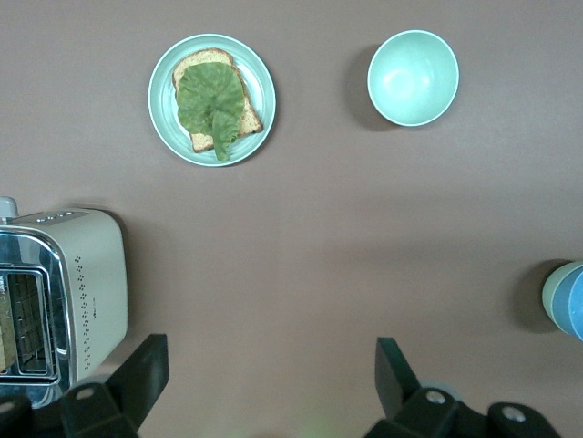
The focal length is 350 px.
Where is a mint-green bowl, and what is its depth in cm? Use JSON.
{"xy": [414, 70], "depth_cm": 55.3}
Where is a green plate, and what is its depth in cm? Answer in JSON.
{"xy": [258, 79], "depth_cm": 55.5}
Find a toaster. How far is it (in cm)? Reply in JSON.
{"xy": [64, 283], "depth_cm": 44.4}
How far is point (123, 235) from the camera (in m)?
0.61
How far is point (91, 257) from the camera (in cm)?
50.0
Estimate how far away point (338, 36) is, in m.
0.56
